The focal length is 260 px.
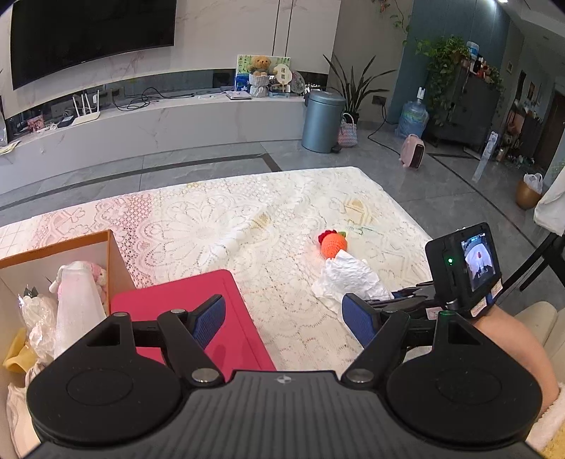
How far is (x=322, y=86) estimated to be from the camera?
6.180 feet

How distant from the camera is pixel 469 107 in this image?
7.004 feet

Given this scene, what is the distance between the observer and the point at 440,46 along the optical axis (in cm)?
173.8

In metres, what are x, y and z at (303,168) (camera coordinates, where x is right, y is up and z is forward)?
(0.119, 0.394, 1.532)

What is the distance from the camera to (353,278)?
32.9 cm

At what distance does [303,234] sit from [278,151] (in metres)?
1.322

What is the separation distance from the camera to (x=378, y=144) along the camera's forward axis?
6.782 feet

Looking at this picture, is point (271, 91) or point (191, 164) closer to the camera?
point (191, 164)

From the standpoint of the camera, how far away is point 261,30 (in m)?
1.415

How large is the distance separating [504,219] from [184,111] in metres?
2.393

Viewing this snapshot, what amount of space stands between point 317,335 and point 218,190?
36.0 centimetres

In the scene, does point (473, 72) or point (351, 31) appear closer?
point (351, 31)

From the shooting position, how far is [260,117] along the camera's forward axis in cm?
163.8

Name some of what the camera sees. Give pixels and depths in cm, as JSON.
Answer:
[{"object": "red box", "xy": [184, 300], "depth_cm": 20.7}]

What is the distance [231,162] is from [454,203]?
147.7 cm

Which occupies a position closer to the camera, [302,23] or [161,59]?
[161,59]

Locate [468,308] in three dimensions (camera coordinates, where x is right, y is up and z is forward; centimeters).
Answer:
(16.1, -6.3, 18.2)

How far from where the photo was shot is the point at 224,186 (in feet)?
1.818
